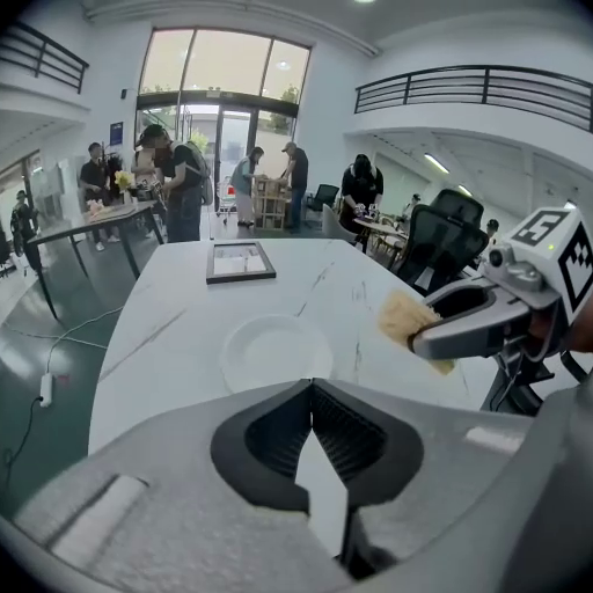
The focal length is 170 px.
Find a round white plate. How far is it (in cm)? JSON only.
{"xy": [272, 349], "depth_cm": 24.6}
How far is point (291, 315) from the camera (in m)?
0.313
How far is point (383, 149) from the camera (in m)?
3.755
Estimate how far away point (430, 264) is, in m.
1.098
